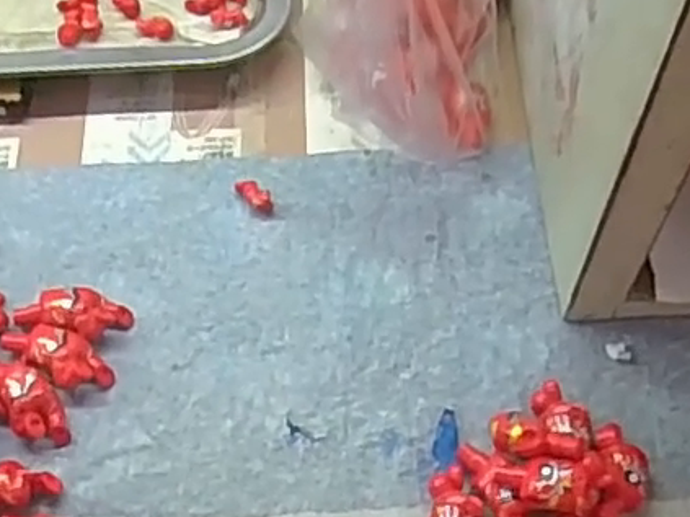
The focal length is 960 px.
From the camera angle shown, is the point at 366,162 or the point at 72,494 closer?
the point at 72,494

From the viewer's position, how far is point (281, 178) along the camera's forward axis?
400 mm

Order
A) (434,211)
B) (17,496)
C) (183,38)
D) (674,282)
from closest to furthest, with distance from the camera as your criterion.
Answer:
(17,496) → (674,282) → (434,211) → (183,38)

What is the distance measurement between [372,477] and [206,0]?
23.8 centimetres

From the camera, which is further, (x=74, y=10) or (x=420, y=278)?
(x=74, y=10)

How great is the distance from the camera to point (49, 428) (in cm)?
33.4

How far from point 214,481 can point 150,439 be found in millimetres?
29

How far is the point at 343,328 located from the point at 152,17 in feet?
0.592

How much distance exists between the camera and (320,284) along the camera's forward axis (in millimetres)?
372

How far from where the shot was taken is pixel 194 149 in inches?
16.17

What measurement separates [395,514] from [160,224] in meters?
0.151

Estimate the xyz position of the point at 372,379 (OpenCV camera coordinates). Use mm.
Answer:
(10, 44, 352)

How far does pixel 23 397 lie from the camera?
0.333m

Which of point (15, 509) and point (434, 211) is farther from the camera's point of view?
point (434, 211)

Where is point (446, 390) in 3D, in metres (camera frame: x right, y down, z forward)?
(0.037, 0.048, 0.351)

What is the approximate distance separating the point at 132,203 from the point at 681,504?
23.8 centimetres

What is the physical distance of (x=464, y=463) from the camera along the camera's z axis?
32.6cm

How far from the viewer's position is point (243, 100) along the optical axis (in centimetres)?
42.3

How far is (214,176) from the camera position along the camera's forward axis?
40.0cm

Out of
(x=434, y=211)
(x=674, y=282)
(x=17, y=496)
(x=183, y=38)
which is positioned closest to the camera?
(x=17, y=496)

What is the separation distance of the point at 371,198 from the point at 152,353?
0.109 meters

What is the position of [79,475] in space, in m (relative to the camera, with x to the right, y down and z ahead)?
(-0.094, 0.077, 0.333)

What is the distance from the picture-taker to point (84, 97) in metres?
0.426
